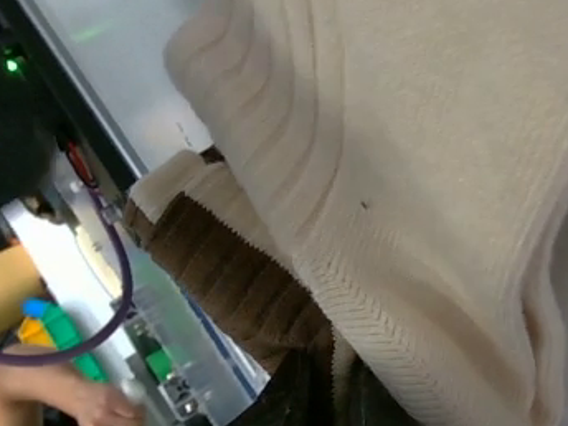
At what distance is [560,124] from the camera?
0.228 ft

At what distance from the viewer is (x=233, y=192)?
0.14 metres

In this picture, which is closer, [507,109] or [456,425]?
[507,109]

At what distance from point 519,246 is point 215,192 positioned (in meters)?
0.07

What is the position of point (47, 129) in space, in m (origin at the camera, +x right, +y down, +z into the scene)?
(-0.126, -0.044, 0.370)

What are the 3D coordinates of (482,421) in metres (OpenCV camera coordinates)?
(0.033, 0.035, 0.102)

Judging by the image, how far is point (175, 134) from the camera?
0.743ft

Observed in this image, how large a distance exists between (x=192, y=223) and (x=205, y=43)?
3.9 centimetres

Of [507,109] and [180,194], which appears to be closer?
[507,109]

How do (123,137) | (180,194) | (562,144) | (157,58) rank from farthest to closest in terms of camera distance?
(123,137) > (157,58) > (180,194) > (562,144)

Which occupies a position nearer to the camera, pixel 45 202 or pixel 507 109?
pixel 507 109

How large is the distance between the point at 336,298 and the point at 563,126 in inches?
2.11

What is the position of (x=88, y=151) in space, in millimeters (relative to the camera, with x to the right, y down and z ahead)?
(-101, -32, 359)

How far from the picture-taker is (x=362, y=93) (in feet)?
0.32

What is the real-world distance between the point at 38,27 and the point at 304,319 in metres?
0.28

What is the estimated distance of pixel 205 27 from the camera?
0.425 feet

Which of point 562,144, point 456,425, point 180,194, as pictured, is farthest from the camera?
point 180,194

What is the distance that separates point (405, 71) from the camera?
8.9 centimetres

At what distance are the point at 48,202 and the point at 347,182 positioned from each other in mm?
1130

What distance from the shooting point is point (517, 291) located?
0.291 feet

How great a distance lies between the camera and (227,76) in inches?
5.10

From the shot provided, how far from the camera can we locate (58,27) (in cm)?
31.4

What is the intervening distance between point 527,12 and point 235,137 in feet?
0.24
